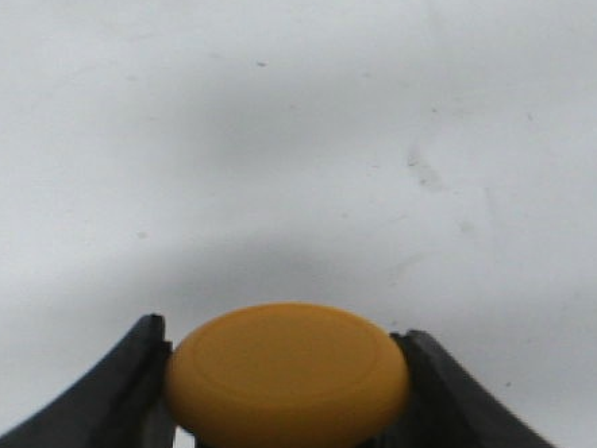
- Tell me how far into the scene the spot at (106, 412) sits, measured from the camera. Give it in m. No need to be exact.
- 0.08m.
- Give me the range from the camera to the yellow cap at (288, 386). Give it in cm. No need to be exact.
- 10cm.
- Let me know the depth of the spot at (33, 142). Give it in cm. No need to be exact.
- 20cm.
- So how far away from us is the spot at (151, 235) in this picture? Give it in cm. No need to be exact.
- 21cm.
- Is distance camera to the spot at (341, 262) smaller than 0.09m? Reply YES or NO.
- NO.
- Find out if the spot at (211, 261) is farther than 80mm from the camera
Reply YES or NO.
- YES.
